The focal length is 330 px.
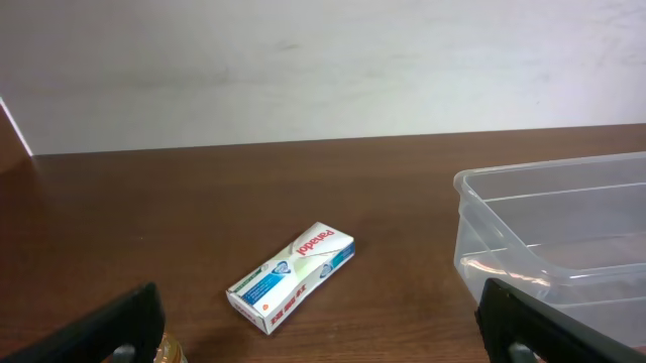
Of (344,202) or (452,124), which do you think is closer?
(344,202)

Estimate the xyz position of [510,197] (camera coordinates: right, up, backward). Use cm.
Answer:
(17.8, -1.4, -31.1)

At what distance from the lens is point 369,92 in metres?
0.585

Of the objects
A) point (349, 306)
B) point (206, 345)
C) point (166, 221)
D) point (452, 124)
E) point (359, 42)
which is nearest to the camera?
point (206, 345)

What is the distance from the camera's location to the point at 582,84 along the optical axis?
588 mm

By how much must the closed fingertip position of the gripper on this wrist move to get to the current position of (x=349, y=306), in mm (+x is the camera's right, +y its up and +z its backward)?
(24, -78, -199)

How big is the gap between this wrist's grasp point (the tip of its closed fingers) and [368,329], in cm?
20.2

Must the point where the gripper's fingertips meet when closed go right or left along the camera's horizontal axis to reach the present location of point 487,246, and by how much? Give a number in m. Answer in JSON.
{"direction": "right", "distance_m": 0.128}

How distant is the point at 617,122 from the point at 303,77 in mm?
609

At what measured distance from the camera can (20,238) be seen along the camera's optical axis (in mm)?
398

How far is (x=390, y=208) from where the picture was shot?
1.384ft

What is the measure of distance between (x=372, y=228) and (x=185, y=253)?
215 mm

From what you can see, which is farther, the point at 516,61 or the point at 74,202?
the point at 516,61

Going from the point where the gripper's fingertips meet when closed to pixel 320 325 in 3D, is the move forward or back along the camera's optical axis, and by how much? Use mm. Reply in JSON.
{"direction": "forward", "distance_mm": 183}

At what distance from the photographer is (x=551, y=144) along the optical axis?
1.855ft

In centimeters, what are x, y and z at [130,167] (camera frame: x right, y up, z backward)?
(-33.0, 2.5, -55.6)

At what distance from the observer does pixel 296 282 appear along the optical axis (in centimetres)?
28.1

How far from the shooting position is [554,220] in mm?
332

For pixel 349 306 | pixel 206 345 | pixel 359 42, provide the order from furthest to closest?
1. pixel 359 42
2. pixel 349 306
3. pixel 206 345

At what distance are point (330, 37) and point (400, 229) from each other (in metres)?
0.341

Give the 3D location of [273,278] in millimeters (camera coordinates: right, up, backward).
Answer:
(-44, -83, -282)

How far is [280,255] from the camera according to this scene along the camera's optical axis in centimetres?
30.9

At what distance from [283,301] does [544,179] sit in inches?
10.43

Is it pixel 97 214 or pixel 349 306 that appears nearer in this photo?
pixel 349 306

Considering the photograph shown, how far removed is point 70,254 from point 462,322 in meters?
0.418

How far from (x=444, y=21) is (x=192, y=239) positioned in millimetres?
506

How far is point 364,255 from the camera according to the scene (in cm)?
35.0
